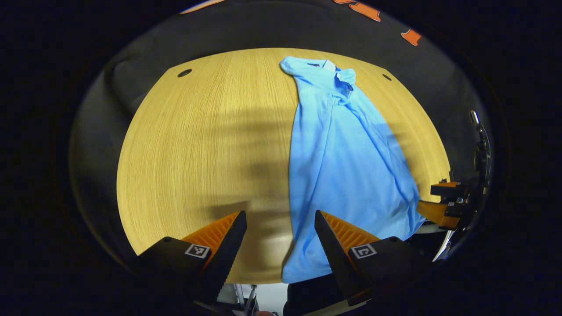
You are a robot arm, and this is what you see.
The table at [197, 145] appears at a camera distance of 0.213 m.
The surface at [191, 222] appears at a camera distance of 0.167 m.
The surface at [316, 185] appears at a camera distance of 0.203 m.
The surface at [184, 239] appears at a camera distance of 0.074 m.
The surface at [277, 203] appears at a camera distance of 0.195 m.
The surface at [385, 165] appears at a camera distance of 0.231 m.
